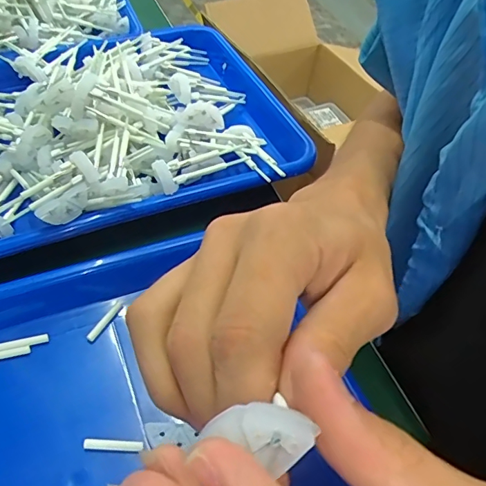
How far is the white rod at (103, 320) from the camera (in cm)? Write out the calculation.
Edges: (123, 301), (87, 341)
Physical size ≈ 3.6 cm
Apparent size = √((123 − 87)² + (341 − 301)²) = 54 px
Focal length ≈ 450 px
Distance = focal length × physical size ÷ apparent size = 450 × 3.6 ÷ 54 = 30.0 cm
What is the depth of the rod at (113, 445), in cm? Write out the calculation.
Edges: (82, 444), (144, 447)
Physical size ≈ 3.5 cm
Apparent size = √((144 − 82)² + (447 − 444)²) = 62 px
Distance = focal length × physical size ÷ apparent size = 450 × 3.5 ÷ 62 = 25.4 cm
